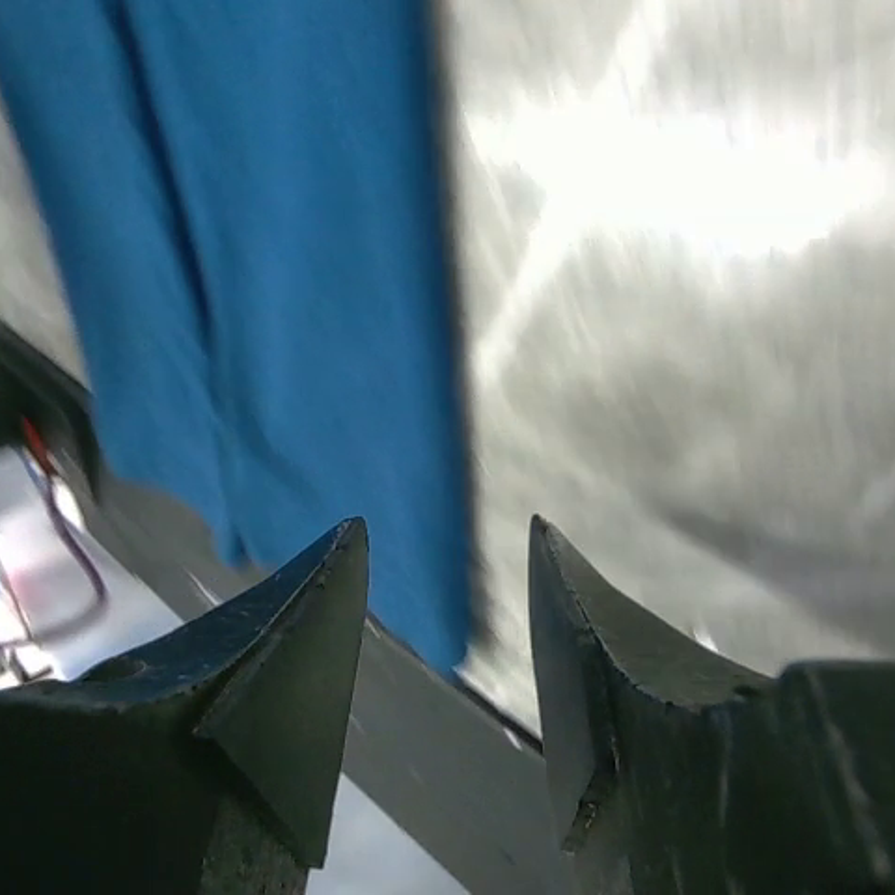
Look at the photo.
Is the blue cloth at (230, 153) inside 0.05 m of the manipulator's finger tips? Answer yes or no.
no
